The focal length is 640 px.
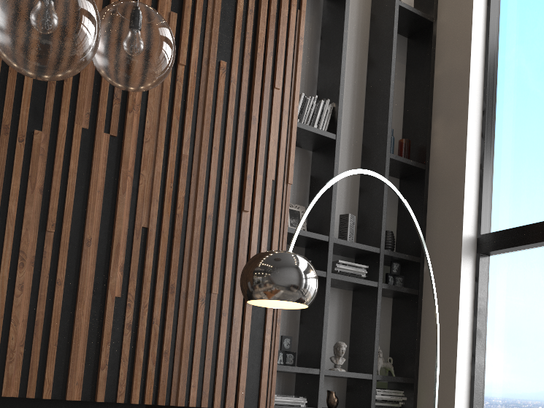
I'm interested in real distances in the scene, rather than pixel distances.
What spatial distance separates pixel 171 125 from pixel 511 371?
304cm

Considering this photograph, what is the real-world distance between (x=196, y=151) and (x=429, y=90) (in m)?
2.47

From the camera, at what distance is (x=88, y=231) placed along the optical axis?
3838 millimetres

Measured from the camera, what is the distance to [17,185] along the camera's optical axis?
12.2 ft

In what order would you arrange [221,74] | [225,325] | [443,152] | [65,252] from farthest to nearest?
[443,152] > [221,74] > [225,325] > [65,252]

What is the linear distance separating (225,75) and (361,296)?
2.04 meters

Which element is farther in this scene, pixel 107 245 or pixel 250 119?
pixel 250 119

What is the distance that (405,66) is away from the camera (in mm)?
6196

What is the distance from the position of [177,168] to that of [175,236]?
45 cm

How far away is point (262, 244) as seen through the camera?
4.44 metres

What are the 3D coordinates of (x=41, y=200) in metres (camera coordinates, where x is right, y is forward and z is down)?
(-1.32, 3.77, -0.01)

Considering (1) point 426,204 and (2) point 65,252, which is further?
(1) point 426,204

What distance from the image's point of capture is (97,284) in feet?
12.5

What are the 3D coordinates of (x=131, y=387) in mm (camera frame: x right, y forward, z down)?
(-854, 3778, 1102)

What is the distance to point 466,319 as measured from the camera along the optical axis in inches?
194

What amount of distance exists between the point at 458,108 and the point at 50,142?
130 inches

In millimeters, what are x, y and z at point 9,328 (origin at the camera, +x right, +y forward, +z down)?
(-1447, 3518, 682)

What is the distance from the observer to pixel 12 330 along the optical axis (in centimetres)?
350

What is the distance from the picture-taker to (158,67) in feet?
6.17

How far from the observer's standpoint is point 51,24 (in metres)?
1.39

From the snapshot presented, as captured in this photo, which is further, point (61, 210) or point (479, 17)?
point (479, 17)

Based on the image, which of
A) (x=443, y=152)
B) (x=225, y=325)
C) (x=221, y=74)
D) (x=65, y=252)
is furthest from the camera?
(x=443, y=152)

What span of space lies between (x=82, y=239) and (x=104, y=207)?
240 mm
